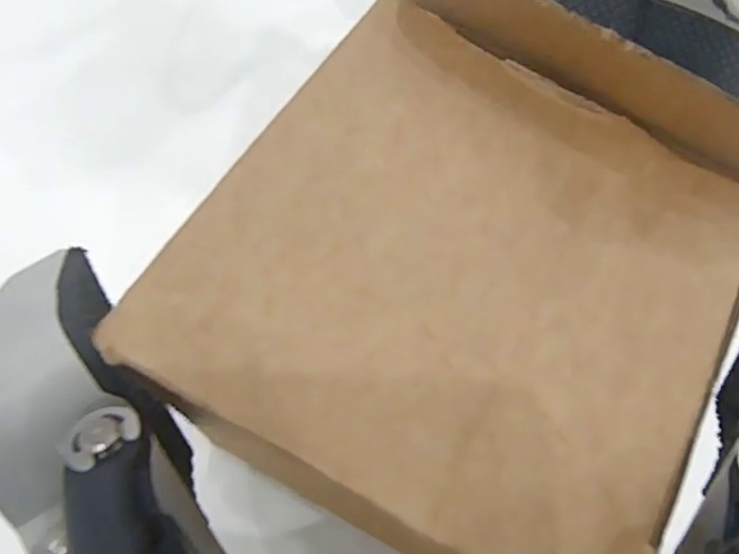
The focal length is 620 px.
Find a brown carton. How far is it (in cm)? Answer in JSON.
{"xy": [455, 303], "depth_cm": 9.4}
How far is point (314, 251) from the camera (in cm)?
9.0
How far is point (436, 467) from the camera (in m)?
0.085
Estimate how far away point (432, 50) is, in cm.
11.4
